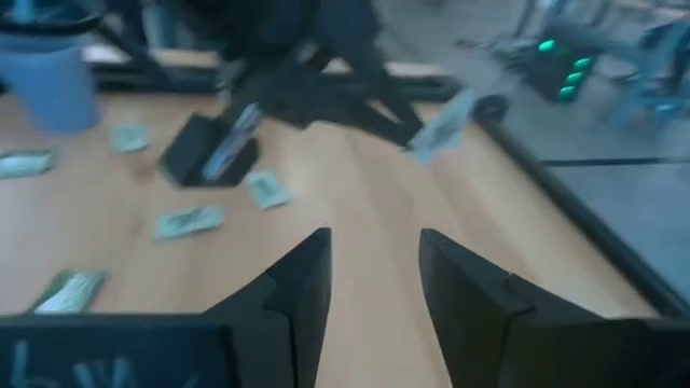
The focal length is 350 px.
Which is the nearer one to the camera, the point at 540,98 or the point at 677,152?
the point at 677,152

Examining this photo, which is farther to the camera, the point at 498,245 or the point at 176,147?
the point at 498,245

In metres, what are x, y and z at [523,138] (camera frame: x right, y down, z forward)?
(1.278, -0.382, 2.479)

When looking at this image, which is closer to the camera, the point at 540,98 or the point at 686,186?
the point at 686,186

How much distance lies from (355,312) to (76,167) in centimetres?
34.6

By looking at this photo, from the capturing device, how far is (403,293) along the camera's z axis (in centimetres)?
31.5

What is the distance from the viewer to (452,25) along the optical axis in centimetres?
428.7

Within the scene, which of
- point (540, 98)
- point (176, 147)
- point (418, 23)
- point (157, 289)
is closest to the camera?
point (176, 147)

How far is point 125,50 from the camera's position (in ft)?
1.662

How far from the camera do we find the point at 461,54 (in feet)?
12.369

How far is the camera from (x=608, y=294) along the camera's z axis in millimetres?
343

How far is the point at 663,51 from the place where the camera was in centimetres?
264.5

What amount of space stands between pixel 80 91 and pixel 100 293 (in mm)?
282

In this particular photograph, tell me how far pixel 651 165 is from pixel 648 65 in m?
0.893

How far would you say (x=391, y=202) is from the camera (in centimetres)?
41.1

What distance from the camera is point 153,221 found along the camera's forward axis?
0.341 meters

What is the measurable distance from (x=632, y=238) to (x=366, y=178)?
2.014 meters

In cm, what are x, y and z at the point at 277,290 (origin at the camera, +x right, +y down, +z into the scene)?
(-1.2, 1.9, 6.6)

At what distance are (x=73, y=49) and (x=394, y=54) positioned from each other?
331.2cm

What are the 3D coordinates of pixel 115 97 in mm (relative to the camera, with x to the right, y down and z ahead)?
(-339, -141, 515)

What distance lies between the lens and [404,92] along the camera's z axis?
2.076ft

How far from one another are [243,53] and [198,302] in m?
0.207

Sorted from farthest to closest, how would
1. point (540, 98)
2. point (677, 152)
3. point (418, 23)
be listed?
1. point (418, 23)
2. point (540, 98)
3. point (677, 152)
